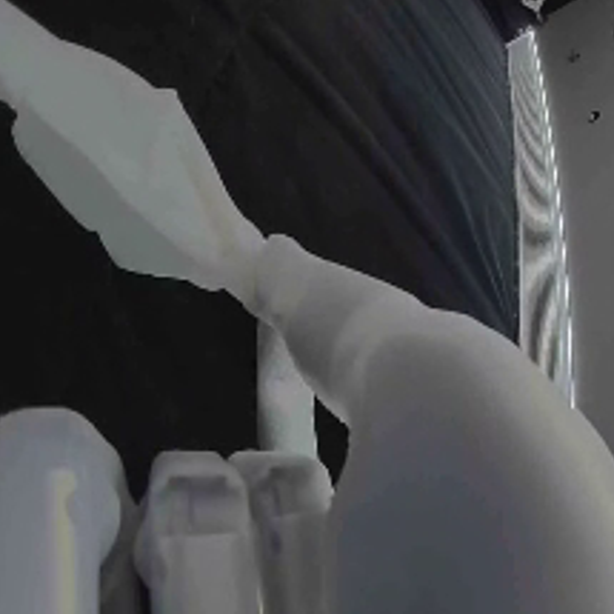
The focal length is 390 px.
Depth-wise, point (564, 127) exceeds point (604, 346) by 55.5 cm.
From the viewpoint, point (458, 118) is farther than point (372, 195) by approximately 48.5 cm.
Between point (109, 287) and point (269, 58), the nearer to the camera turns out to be point (109, 287).
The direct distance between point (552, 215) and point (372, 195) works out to 111.1 cm.
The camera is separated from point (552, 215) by 157.9 cm.
